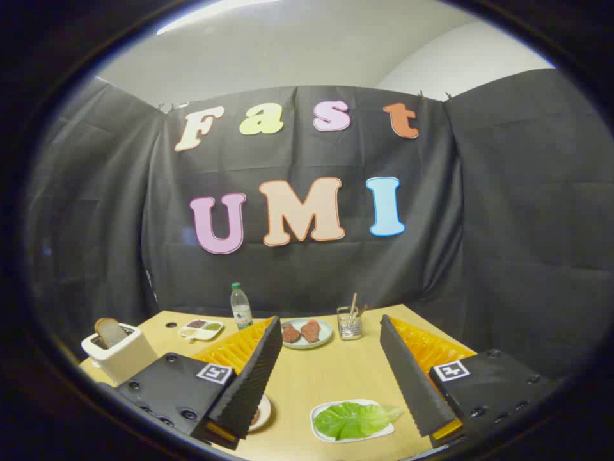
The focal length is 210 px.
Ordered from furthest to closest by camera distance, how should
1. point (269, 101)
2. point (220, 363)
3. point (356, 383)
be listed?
1. point (269, 101)
2. point (356, 383)
3. point (220, 363)

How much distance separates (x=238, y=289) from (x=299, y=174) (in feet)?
2.091

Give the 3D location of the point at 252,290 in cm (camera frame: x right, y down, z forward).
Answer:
(-27.1, 32.8, 96.5)

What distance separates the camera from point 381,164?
967 mm

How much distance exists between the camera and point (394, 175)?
0.963 meters

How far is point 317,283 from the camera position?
962mm

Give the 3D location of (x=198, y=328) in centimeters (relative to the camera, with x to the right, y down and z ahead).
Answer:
(-44.4, 42.8, 66.1)

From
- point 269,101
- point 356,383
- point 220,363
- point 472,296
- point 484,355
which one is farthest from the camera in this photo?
point 269,101

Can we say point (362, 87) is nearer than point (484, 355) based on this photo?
No

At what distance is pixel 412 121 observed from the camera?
96.7 centimetres

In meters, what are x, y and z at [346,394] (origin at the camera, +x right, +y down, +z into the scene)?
(0.071, 0.430, 0.333)

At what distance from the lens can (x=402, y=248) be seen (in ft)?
3.061

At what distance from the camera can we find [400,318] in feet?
2.388

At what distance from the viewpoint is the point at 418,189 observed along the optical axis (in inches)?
37.51

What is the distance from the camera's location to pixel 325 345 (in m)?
0.590

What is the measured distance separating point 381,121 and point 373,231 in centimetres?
71.2

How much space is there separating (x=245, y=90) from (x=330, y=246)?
120.3cm

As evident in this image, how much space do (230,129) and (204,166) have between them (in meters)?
0.271

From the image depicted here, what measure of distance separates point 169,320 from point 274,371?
2.028ft

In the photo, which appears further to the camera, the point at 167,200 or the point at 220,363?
the point at 167,200

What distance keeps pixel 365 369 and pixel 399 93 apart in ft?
5.218

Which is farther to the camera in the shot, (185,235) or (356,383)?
(185,235)

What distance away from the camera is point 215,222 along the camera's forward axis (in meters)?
0.967
